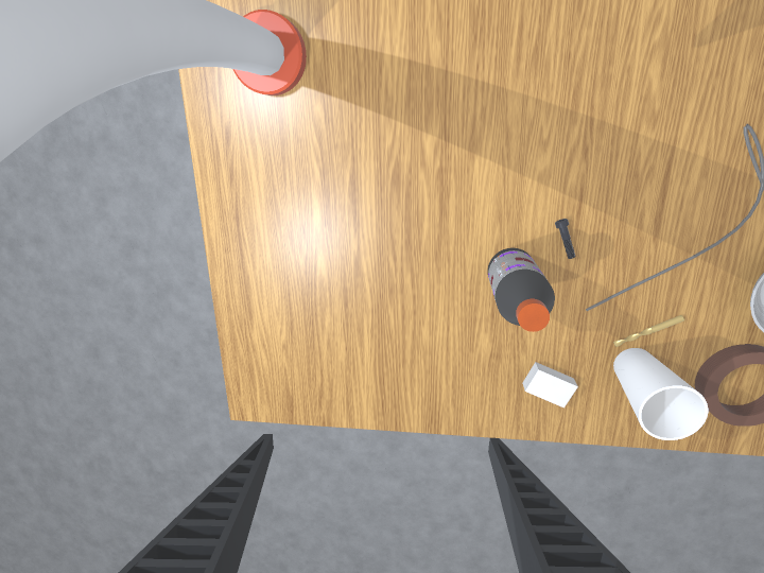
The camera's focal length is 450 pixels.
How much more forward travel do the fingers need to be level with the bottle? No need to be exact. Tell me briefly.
Approx. 302 mm.
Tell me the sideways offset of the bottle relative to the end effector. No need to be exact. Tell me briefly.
Around 140 mm right.
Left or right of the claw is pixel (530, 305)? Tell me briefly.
Right, as far as I can tell.
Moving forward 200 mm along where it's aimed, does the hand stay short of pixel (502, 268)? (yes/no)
Yes
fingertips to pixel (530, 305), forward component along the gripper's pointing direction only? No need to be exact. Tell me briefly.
271 mm from the fingertips.
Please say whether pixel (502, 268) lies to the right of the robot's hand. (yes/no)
Yes
